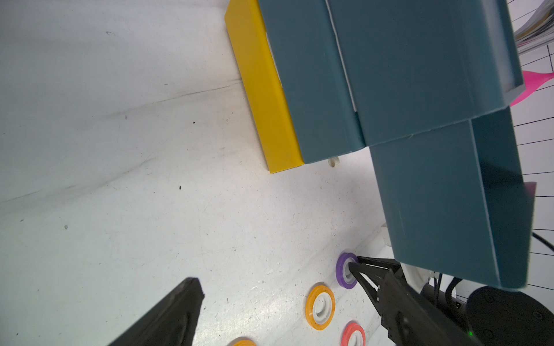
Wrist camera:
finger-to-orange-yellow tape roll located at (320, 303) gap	25.6 cm
